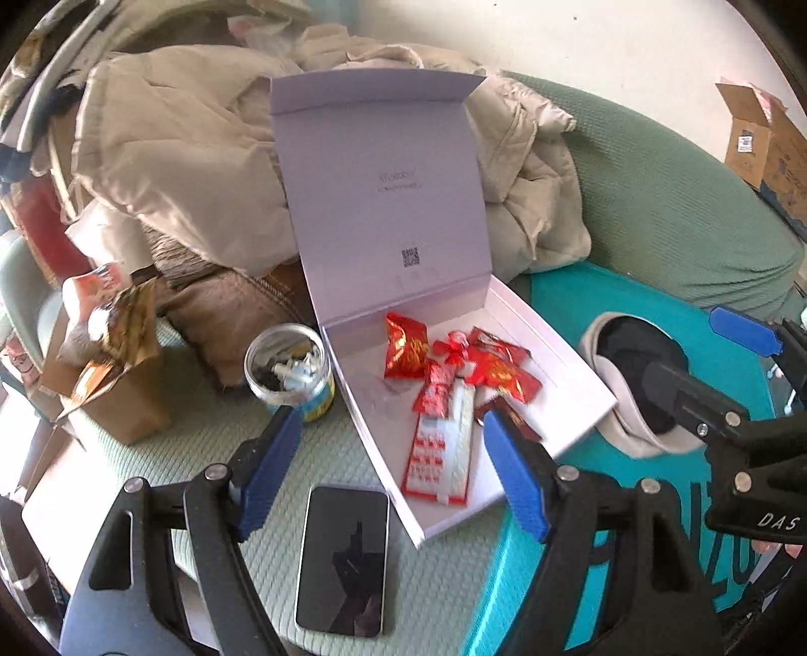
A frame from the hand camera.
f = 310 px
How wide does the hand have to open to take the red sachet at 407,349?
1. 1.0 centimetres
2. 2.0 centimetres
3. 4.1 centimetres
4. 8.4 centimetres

3

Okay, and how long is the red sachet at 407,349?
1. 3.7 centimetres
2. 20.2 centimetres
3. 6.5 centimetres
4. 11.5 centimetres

3

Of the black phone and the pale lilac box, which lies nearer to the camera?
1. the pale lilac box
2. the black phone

2

